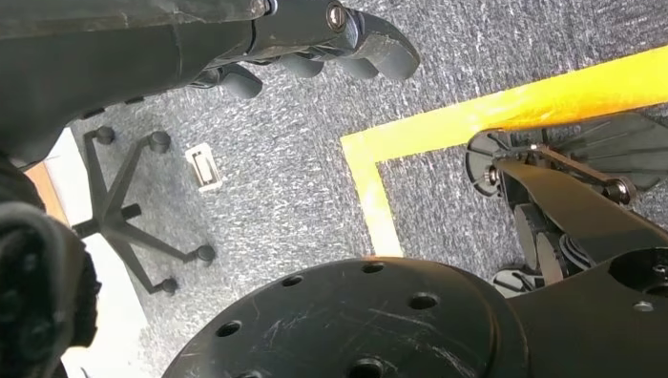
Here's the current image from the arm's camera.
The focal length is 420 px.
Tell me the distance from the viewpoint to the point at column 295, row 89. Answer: I'd say 22.4 inches.
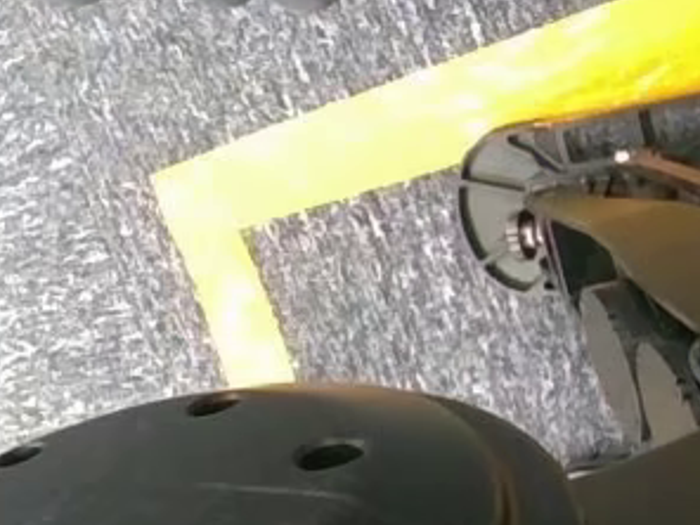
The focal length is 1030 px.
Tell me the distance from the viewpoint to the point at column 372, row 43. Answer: I'd say 20.1 inches.
